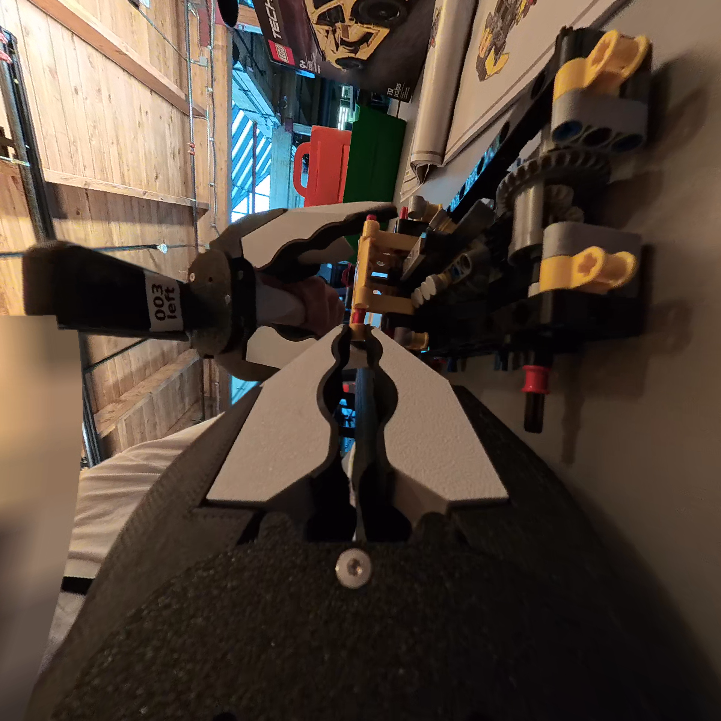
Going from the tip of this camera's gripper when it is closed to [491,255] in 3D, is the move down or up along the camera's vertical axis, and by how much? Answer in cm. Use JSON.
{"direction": "up", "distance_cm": 2.1}

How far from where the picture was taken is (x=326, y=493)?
73 millimetres

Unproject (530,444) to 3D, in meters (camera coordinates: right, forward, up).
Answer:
(0.059, 0.104, -0.029)

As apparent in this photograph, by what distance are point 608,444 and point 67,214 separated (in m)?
4.265

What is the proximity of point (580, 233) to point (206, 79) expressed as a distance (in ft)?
20.921

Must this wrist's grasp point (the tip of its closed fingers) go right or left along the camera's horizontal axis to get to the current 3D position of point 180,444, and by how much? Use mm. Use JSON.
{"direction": "left", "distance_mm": 253}

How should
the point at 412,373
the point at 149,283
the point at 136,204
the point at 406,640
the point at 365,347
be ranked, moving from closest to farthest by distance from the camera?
the point at 406,640 → the point at 412,373 → the point at 365,347 → the point at 149,283 → the point at 136,204

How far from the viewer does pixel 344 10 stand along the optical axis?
412 millimetres

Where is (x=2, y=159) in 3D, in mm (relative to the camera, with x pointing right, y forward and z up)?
(-2489, 2103, 1395)

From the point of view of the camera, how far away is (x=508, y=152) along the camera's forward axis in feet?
0.333

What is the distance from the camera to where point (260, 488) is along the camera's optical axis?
0.066m

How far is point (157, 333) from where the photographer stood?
0.654ft

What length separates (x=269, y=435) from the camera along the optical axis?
79 millimetres

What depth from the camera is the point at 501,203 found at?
0.098 meters

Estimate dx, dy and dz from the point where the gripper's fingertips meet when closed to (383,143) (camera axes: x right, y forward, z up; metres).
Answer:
(0.045, 0.440, 0.410)

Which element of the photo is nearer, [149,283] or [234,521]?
[234,521]

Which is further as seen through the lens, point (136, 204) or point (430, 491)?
point (136, 204)

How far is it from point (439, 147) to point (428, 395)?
0.257m

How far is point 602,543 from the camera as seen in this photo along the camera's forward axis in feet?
0.240

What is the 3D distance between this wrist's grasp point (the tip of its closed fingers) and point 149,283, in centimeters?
14.1

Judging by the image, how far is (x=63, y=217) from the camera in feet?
9.383

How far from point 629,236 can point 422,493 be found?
0.077m

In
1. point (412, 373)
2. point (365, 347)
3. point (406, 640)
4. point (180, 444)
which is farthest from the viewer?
point (180, 444)

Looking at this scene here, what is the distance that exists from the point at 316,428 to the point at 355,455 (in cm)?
28.3

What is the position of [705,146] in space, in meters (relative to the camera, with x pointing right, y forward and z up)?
(0.073, 0.064, 0.045)

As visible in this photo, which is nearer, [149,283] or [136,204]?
[149,283]

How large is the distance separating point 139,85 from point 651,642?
548.0cm
